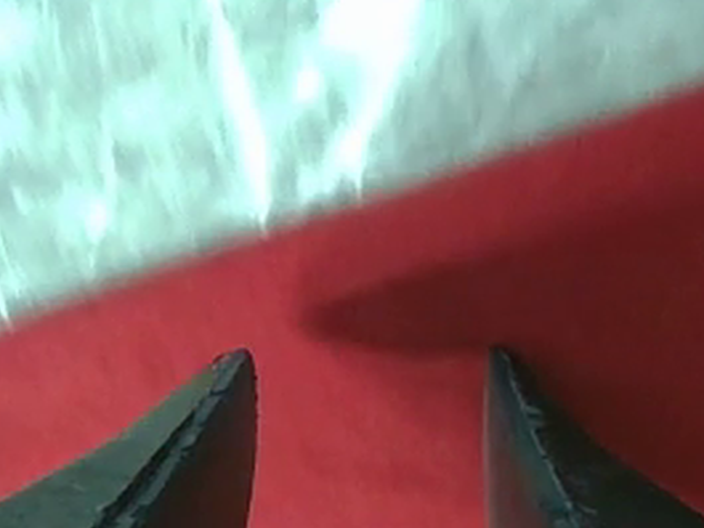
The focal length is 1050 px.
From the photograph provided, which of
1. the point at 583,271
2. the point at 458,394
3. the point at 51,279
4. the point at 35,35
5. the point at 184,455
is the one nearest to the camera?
the point at 184,455

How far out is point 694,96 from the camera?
4.57 inches

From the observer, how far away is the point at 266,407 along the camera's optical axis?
0.600 feet

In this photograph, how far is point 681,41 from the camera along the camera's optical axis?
0.376 ft

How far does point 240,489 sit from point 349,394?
36 millimetres

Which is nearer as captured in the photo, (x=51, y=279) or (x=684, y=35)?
(x=684, y=35)

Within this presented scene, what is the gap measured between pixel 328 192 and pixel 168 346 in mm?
54

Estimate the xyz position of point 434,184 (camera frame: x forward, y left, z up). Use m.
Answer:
(0.143, -0.011, 0.011)

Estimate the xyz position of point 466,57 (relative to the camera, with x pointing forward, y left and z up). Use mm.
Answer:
(131, -15, 26)

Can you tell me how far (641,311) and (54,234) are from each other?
0.115 m

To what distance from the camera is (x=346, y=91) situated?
0.145 meters

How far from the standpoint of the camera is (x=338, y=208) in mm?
155

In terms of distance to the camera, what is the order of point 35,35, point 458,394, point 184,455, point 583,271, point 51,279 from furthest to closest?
point 51,279 > point 35,35 > point 458,394 > point 583,271 > point 184,455

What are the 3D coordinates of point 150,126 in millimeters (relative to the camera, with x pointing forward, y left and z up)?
(170, 32, 22)

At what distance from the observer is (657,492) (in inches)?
3.68

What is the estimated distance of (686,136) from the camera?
11.8 centimetres

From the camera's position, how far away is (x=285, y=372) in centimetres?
17.7

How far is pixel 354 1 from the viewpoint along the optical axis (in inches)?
5.40

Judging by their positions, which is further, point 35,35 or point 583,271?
point 35,35

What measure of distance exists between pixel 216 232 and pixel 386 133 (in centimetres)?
4.1

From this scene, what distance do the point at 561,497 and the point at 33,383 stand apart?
160 mm

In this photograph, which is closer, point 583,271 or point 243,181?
point 583,271

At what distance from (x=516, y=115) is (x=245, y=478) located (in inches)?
2.40
